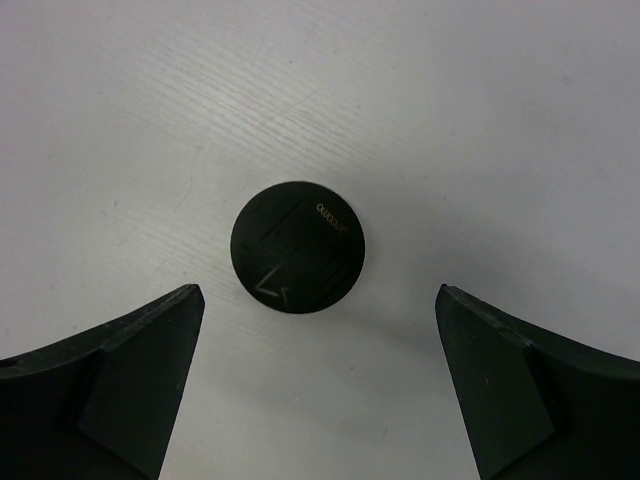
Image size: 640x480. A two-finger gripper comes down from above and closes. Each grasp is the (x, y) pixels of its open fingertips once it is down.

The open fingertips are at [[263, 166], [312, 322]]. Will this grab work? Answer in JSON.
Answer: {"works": true}

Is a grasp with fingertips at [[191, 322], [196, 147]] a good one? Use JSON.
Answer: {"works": false, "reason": "misses"}

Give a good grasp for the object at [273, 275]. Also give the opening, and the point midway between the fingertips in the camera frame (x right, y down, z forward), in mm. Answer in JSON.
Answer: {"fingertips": [[221, 210], [376, 276]], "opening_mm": 85, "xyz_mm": [-8, 3, 198]}

